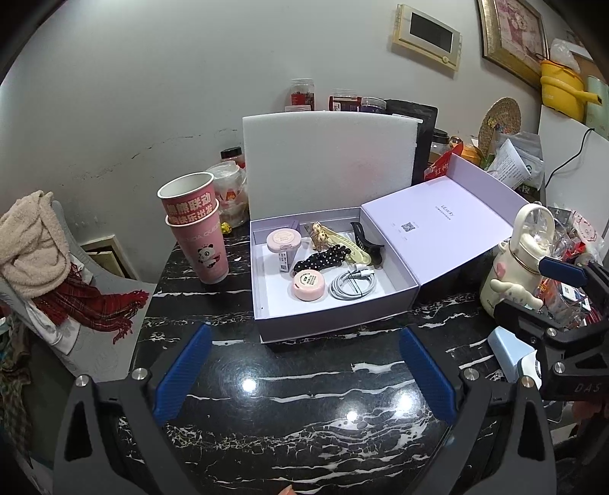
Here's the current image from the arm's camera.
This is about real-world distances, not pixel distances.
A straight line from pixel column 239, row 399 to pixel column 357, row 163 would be 43.2 cm long.
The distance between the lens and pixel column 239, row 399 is 23.6 cm.
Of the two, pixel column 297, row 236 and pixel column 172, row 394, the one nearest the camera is pixel column 172, row 394.
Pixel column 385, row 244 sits 36.8 cm from the camera.
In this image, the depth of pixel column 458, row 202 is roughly 35.8 cm.
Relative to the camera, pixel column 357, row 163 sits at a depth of 41.5 cm.
